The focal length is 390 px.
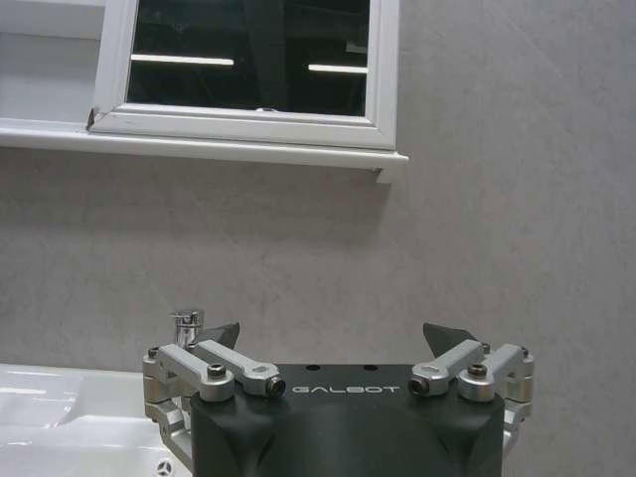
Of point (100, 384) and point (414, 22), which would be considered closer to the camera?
point (100, 384)

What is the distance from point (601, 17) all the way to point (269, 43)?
63.4cm

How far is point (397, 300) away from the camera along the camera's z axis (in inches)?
26.68

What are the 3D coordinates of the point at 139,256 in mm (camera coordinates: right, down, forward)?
(-307, 28, 687)

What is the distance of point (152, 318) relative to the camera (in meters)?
0.675

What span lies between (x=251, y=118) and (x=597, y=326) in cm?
68.4

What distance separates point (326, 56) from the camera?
25.10 inches

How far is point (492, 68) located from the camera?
2.377 ft

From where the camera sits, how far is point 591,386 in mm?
658

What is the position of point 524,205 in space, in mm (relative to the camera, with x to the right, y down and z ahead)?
(381, -65, 695)

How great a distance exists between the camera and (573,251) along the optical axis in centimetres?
68.5

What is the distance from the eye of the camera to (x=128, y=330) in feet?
2.208

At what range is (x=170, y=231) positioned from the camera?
69.2 centimetres

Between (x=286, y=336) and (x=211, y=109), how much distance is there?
0.392 meters

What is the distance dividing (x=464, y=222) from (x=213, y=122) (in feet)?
1.507

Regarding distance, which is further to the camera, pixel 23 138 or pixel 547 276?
pixel 547 276

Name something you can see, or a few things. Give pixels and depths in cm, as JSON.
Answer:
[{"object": "grey wall", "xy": [498, 249], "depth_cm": 68.7}, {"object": "tap", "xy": [187, 320], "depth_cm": 58.0}]
